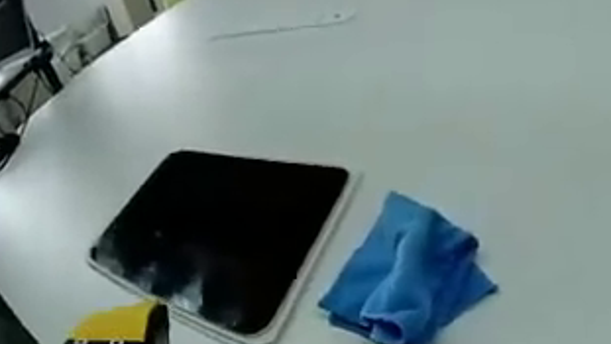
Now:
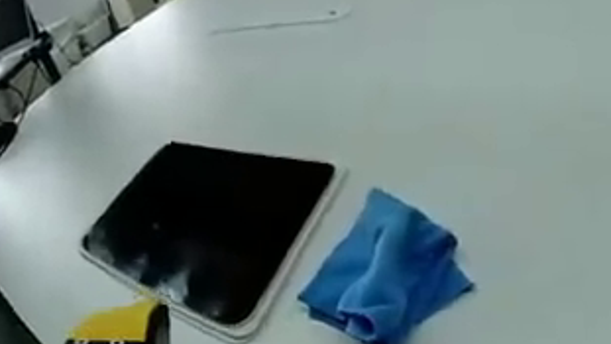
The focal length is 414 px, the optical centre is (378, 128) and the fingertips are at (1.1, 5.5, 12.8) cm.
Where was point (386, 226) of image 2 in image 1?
[408, 230]
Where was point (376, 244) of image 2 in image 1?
[397, 248]
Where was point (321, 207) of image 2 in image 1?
[337, 212]
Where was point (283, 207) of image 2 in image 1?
[297, 212]
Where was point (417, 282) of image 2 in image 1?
[440, 285]
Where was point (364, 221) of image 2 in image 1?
[382, 225]
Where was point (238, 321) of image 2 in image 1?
[256, 330]
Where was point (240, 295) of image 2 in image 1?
[257, 304]
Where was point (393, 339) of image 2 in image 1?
[419, 343]
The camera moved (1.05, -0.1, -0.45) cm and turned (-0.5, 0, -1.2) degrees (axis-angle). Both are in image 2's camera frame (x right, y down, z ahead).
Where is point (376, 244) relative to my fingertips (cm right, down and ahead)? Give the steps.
Same point in image 1: (397, 248)
Lens distortion: small
Corrected for the turn = (397, 248) rotated by (0.5, 0, 1.2) degrees = (394, 244)
Shift in x = 394 - 376 = 18 px
Pixels from centre = 394 - 378 = 16 px
Depth = (focal length * move right - pixels from centre * move ahead) / shift = (414 * 1.05 - 16 * (-0.45)) / 18 = (434.7 - (-7.2)) / 18 = 441.9 / 18 = 24.5 cm
Right of the camera ≈ -0.2 cm
Down from the camera ≈ 7.1 cm
Offset = (right, down, depth) - fingertips = (-0.2, 7.1, 24.5) - (1.1, 5.5, 12.8) = (-1.3, 1.6, 11.7) cm
Is that point where the fingertips would close? no
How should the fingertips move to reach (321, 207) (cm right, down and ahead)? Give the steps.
Same point in image 1: (337, 212)
Lens distortion: small
Corrected for the turn = (337, 212) rotated by (0.5, 0, 1.2) degrees = (335, 207)
Shift in x = 335 - 321 = 14 px
Pixels from centre = 335 - 378 = -43 px
Depth = (focal length * move right - pixels from centre * move ahead) / shift = (414 * 1.05 - (-43) * (-0.45)) / 14 = (434.7 - 19.35) / 14 = 415.35 / 14 = 29.7 cm
Right of the camera ≈ -4.2 cm
Down from the camera ≈ 5.8 cm
Offset = (right, down, depth) - fingertips = (-4.2, 5.8, 29.7) - (1.1, 5.5, 12.8) = (-5.3, 0.3, 16.9) cm
Is that point where the fingertips would close? no
